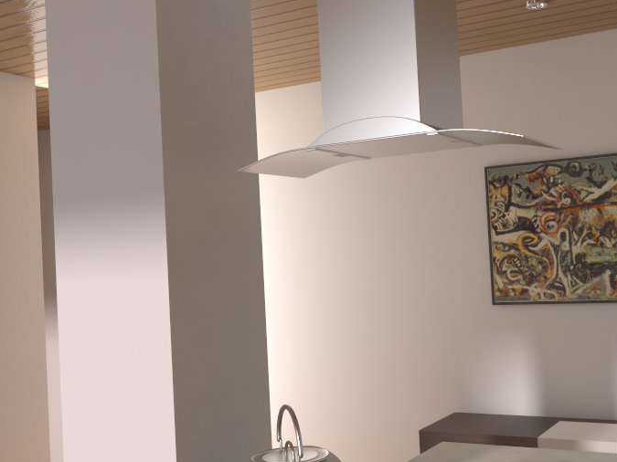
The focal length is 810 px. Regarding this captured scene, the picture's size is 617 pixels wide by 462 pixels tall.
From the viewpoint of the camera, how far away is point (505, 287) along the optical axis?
4.57 m

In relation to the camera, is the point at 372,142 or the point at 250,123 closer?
the point at 372,142

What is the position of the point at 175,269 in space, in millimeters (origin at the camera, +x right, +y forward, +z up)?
(-331, 2065, -98)

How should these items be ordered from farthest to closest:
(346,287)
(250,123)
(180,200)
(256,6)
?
(346,287) > (256,6) > (250,123) > (180,200)

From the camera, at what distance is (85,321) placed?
219cm

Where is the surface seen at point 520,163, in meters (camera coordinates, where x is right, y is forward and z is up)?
(1.20, 4.52, 0.38)

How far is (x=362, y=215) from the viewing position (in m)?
5.09

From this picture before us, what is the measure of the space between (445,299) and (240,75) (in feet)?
9.11

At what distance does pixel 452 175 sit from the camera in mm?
4765

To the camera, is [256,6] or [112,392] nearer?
[112,392]

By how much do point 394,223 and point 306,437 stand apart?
154 cm

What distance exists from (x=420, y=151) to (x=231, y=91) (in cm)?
61

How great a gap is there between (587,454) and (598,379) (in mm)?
1410

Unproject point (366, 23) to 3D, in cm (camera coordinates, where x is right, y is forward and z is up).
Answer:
(13, 182, 47)

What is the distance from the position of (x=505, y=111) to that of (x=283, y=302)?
1925 mm

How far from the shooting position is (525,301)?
14.8 ft

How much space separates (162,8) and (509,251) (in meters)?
2.98

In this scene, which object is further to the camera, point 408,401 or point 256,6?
point 408,401

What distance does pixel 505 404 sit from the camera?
4.58m

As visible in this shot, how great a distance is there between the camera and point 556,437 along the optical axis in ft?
12.8

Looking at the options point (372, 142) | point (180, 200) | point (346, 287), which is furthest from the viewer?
point (346, 287)

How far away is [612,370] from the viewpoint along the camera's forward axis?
426 centimetres

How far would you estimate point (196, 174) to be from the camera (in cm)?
216
